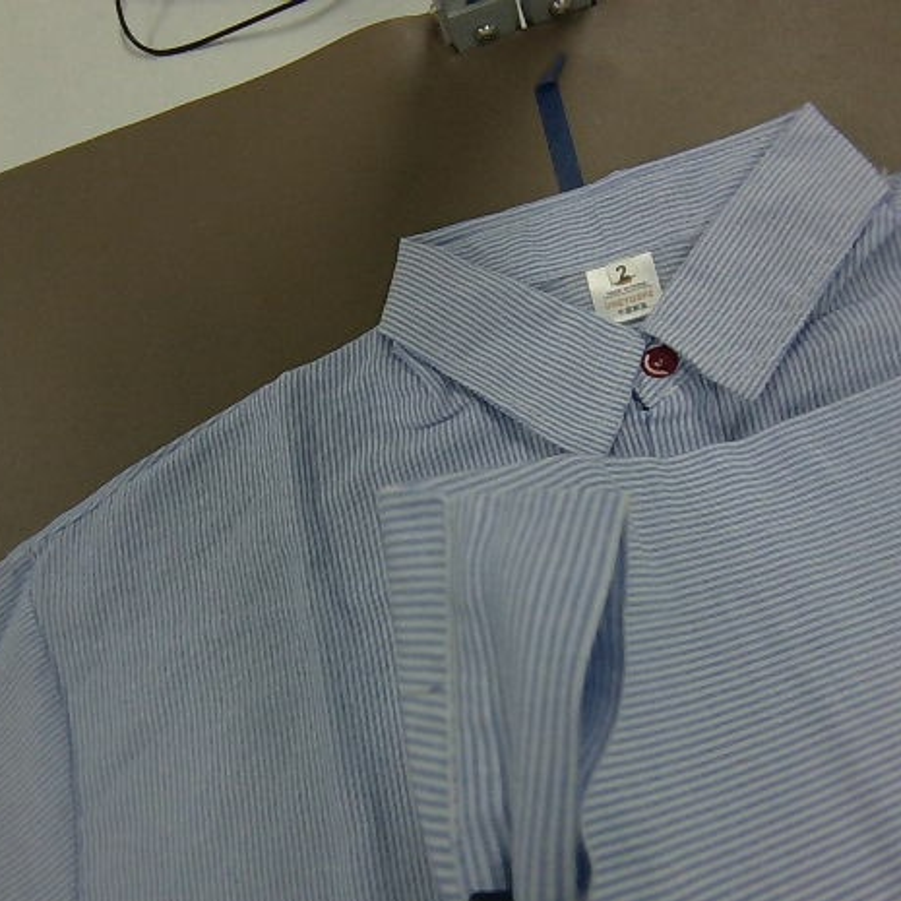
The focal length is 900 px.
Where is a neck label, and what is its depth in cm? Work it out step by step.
Location: (624, 285)
Endpoints: (591, 301), (659, 280)
Apparent size = sqrt((659 - 591)^2 + (301 - 280)^2) = 71 px
True size ≈ 2.7 cm
Depth = focal length * true size / apparent size = 900 * 2.7 / 71 = 34.2 cm
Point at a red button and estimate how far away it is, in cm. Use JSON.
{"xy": [661, 363], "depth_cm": 32.8}
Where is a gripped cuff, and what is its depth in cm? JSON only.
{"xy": [516, 580], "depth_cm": 18.0}
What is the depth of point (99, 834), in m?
0.336
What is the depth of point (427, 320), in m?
0.351
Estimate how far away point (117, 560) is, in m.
0.365
